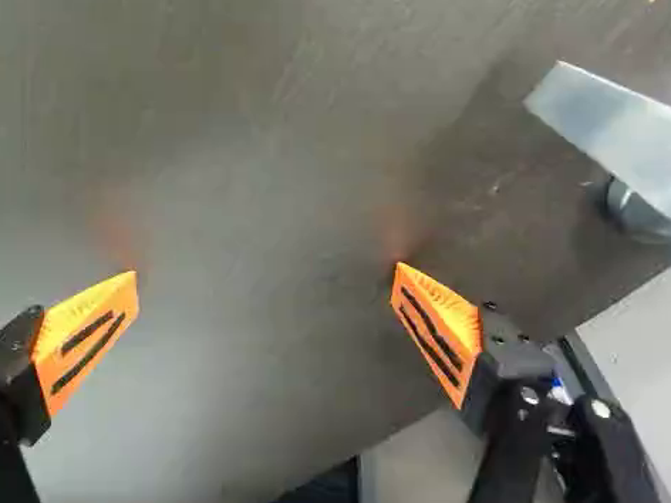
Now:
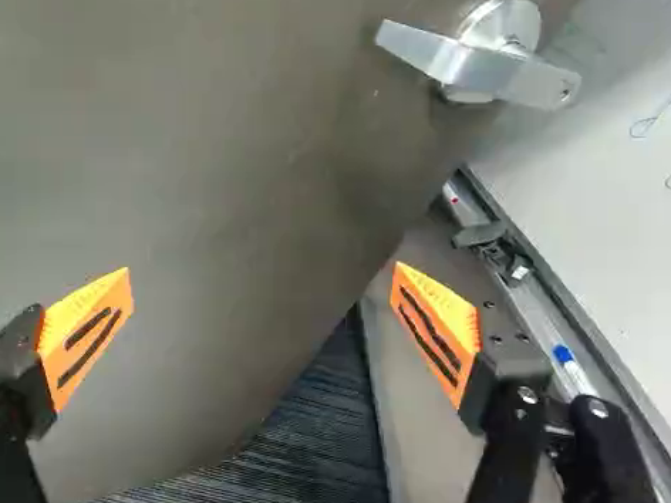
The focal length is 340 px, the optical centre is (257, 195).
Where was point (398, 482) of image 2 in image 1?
[368, 491]
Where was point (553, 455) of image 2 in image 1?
on the gripper
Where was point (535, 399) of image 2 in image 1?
on the gripper
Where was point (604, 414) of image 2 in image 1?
on the gripper
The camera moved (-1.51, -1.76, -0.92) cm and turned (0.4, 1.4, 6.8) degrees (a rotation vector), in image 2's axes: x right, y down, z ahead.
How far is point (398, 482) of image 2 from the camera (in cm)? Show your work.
In image 1: (368, 491)
Lens distortion: small
Without the rotation = (368, 491) rotated by (-0.4, -1.4, -6.8) degrees = (394, 478)
Disparity in x = 394 - 398 = -4 px, too small to triangulate
Estimated depth ≈ 85.0 cm
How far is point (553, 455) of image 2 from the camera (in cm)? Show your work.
In image 1: it moves with the camera, so can't triangulate
Estimated depth ≈ 10.3 cm
